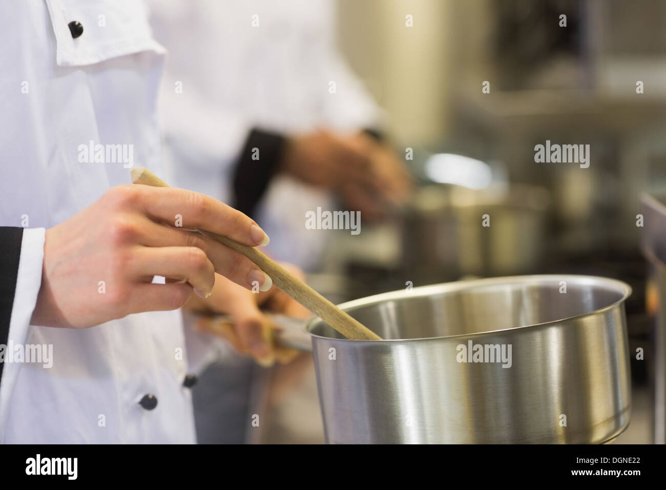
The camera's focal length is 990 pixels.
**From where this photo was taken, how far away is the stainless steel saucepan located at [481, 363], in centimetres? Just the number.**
55.0

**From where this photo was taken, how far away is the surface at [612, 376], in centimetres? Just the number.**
59.0

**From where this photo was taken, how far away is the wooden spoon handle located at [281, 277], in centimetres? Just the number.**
59.8

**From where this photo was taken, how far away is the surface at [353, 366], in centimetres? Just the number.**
56.9

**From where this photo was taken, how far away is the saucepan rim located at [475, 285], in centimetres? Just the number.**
70.1

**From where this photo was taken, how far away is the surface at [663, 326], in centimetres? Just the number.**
81.5

